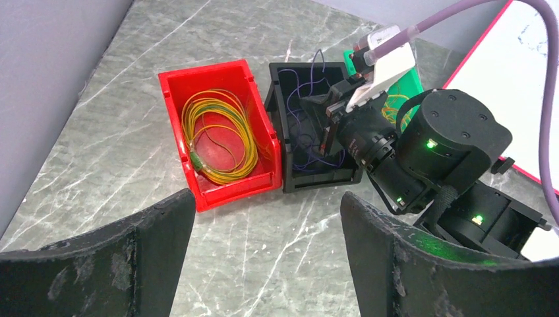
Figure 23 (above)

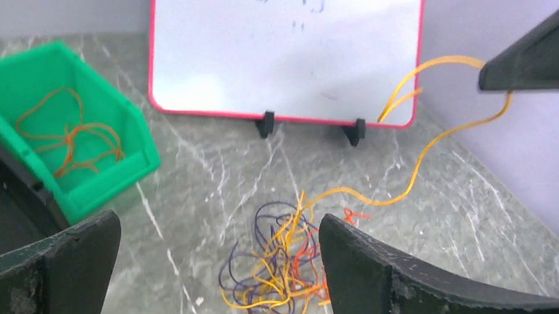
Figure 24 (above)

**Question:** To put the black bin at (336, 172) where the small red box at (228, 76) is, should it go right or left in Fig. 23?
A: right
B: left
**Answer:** B

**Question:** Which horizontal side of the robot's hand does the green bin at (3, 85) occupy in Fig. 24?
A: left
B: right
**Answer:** A

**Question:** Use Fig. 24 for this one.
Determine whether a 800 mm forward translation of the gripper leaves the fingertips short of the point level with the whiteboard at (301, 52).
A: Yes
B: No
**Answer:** B

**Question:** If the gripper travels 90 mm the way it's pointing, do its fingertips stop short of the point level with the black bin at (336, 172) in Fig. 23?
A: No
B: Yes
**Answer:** B

